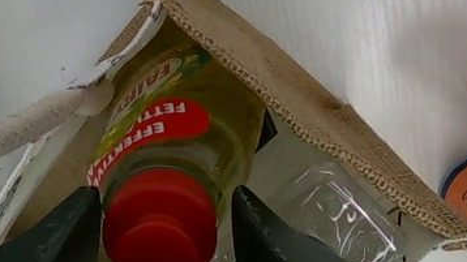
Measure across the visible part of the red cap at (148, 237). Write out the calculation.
True size ≈ 2.9 cm
Edges: (103, 237), (215, 237)
Size in pixels = 215 - 103 = 112 px
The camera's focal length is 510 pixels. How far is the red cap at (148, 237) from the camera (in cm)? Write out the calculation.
Depth = focal length · true size / size in pixels = 510 · 2.9 / 112 = 13.2 cm
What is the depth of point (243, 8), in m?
0.299
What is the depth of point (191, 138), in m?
0.153
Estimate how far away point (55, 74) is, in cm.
32.0
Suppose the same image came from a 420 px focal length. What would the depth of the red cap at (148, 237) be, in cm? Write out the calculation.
Depth = focal length · true size / size in pixels = 420 · 2.9 / 112 = 10.9 cm
